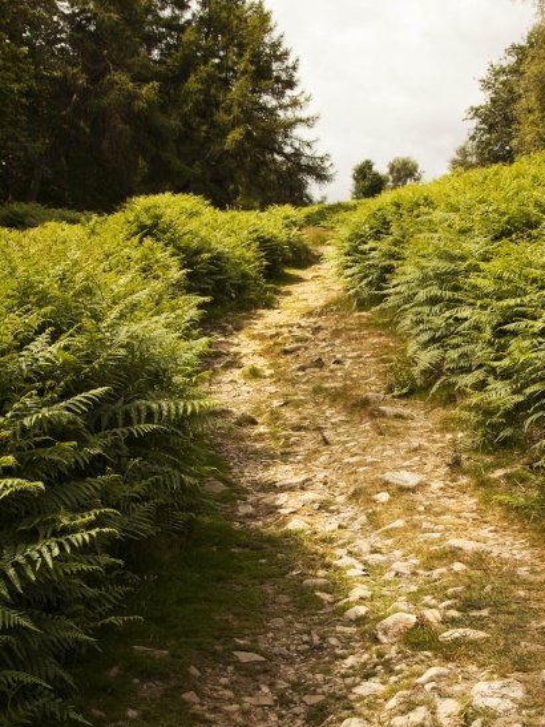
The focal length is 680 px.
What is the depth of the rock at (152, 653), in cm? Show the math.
Opposite edges: (132, 649), (169, 655)
Physical size: about 25.6 cm
Apparent size = sqrt((169 - 132)^2 + (655 - 649)^2) = 37 px
Depth = focal length * physical size / apparent size = 680 * 25.6 / 37 = 470.5 cm
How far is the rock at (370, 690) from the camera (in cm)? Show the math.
Opposite edges: (351, 691), (385, 686)
Physical size: about 22.0 cm
Apparent size = sqrt((385 - 351)^2 + (691 - 686)^2) = 34 px
Depth = focal length * physical size / apparent size = 680 * 22.0 / 34 = 440.0 cm
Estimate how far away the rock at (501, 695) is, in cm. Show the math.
Opposite edges: (471, 700), (525, 695)
Physical size: about 32.8 cm
Apparent size = sqrt((525 - 471)^2 + (700 - 695)^2) = 54 px
Depth = focal length * physical size / apparent size = 680 * 32.8 / 54 = 413.0 cm
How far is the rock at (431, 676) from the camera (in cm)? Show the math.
Opposite edges: (416, 683), (450, 669)
Physical size: about 23.9 cm
Apparent size = sqrt((450 - 416)^2 + (683 - 669)^2) = 37 px
Depth = focal length * physical size / apparent size = 680 * 23.9 / 37 = 439.2 cm
